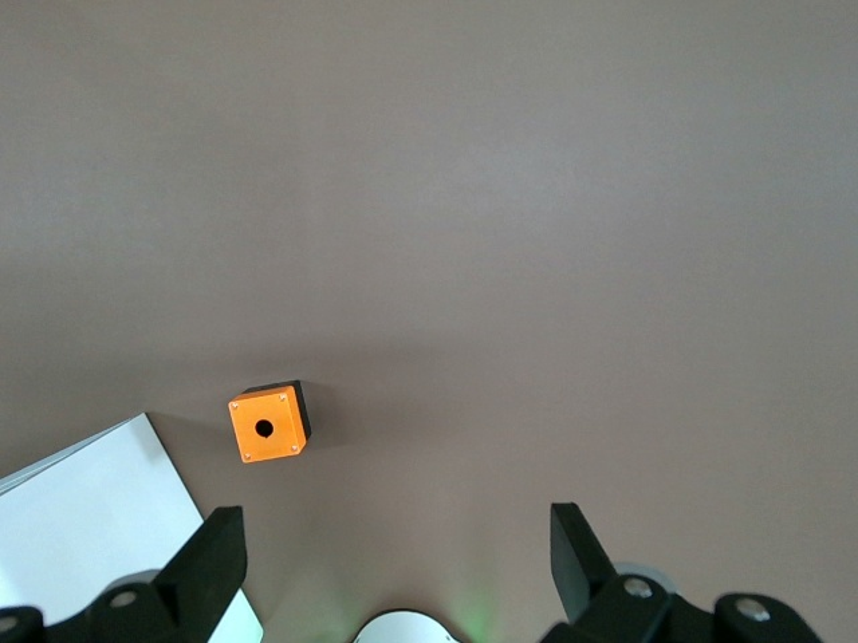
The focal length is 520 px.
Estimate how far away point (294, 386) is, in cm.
65.9
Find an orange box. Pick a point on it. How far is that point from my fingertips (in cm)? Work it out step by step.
Where the fingertips would meet: at (397, 512), depth ≈ 16.4 cm
Orange box: at (270, 414), depth ≈ 61.3 cm
Forward = object depth - fingertip depth = 61.3 - 16.4 = 44.9 cm
Right of the fingertips ≈ -18.1 cm
Down from the fingertips ≈ 4.8 cm
Straight-line distance = sqrt(forward^2 + right^2 + down^2) = sqrt(44.9^2 + (-18.1)^2 + 4.8^2) = 48.6 cm
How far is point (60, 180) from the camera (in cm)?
63.9
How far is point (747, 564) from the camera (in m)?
0.703
